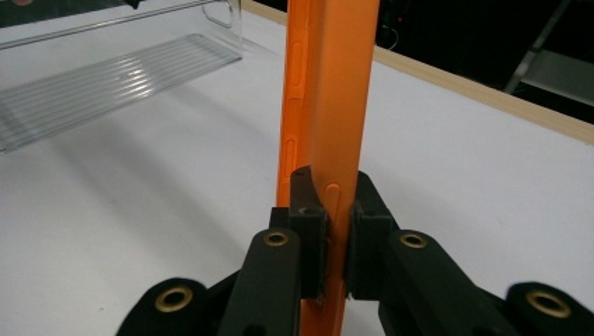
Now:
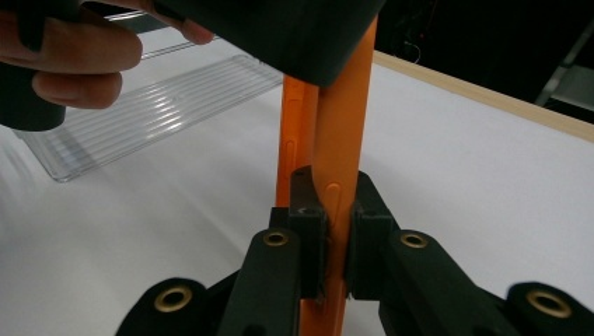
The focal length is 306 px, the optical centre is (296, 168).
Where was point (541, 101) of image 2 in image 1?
[511, 87]
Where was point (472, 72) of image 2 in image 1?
[447, 56]
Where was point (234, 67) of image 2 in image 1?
[188, 46]
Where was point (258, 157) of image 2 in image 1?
[204, 131]
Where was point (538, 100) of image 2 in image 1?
[508, 86]
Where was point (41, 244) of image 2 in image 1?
out of view
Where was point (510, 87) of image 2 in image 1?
[483, 71]
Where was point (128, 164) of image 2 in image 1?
[69, 138]
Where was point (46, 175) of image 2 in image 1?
out of view
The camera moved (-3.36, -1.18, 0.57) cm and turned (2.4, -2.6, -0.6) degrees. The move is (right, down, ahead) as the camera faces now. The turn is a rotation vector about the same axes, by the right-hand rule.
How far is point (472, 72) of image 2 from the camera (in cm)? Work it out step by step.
In image 1: (447, 56)
Lens distortion: small
With the camera's turn undone = (447, 56) rotated by (-2.4, 2.6, 0.6) degrees = (463, 70)
Parallax in x = 463 − 472 = -9 px, too small to triangulate
Estimated depth ≈ 123.8 cm
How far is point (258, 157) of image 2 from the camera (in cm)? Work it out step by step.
In image 1: (204, 131)
Lens distortion: small
With the camera's turn undone = (204, 131) rotated by (-2.4, 2.6, 0.6) degrees = (220, 143)
Parallax in x = 220 − 258 = -38 px
Pixels from centre = 220 − 296 = -76 px
Depth = (focal length × move right − pixels from centre × move ahead) / parallax = (306 × (-3.36) − (-76) × 0.57) / (-38) = (-1028.16 − (-43.32)) / (-38) = -984.84 / (-38) = 25.9 cm
